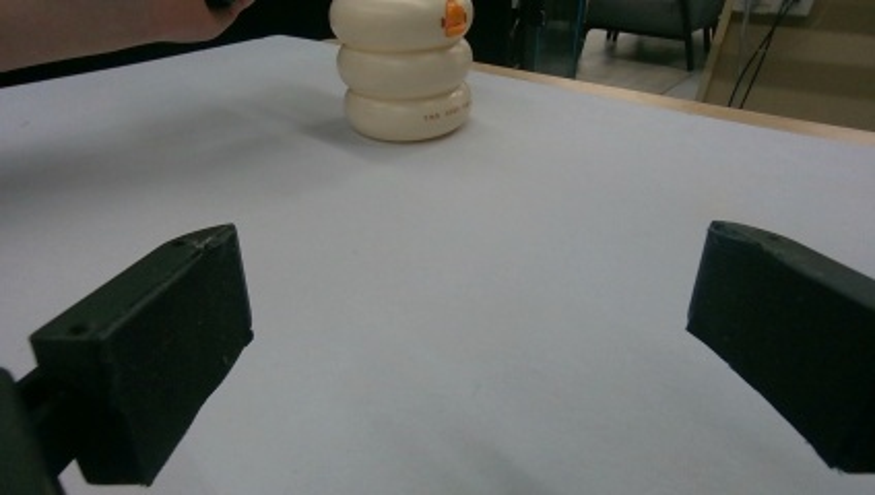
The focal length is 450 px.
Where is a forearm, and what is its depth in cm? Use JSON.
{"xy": [93, 31], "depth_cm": 27.4}
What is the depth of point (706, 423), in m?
0.15
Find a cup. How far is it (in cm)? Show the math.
Position in the image: (407, 79)
Endpoints: (339, 71), (467, 71)
Size in pixels = 467 - 339 = 128 px
Physical size ≈ 9.3 cm
Distance from the camera = focal length × physical size / size in pixels = 450 × 9.3 / 128 = 32.7 cm
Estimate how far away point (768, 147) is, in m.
0.32
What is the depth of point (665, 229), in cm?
23.9
